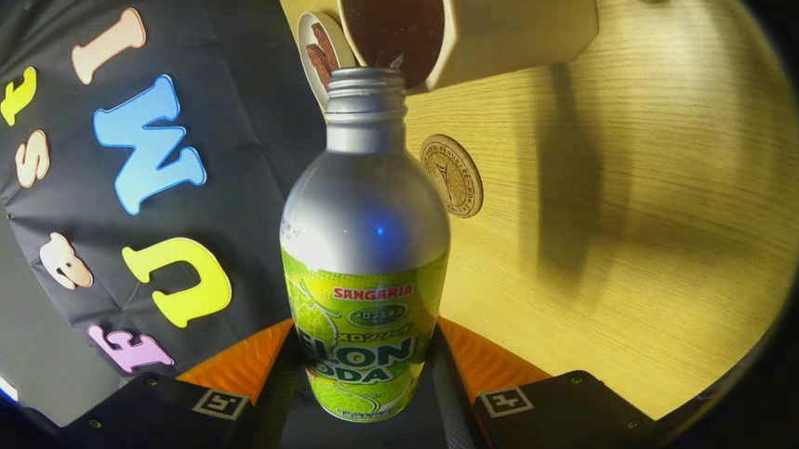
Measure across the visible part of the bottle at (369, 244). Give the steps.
Physical size ≈ 5.6 cm
Edge pixels: (281, 244), (450, 244)
Size in the image = 450 - 281 = 169 px
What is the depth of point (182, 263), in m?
0.715
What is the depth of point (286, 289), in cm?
79.5
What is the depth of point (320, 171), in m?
0.095
